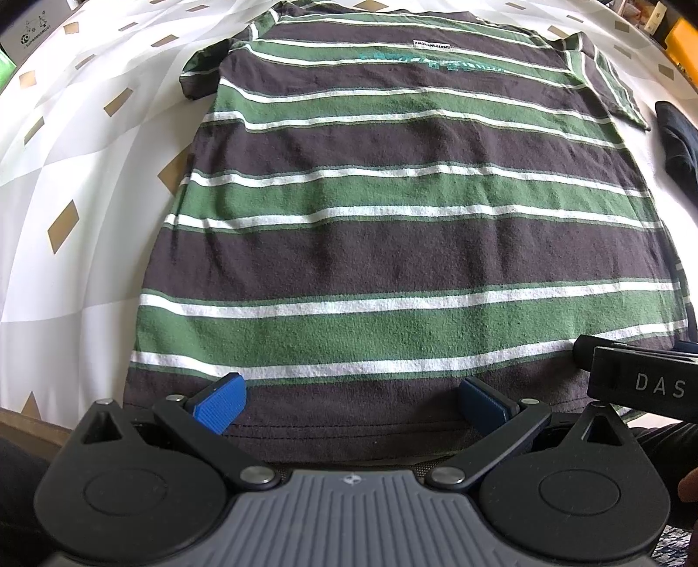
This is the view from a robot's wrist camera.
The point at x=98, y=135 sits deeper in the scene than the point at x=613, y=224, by 71mm.
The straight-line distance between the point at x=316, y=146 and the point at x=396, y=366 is 145mm.
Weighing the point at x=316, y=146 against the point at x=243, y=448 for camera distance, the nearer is the point at x=243, y=448.
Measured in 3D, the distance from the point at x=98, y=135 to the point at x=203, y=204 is 245mm.
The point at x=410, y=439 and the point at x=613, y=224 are 208mm apart.
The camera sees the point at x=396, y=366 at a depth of 153mm.
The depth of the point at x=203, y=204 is 180mm.
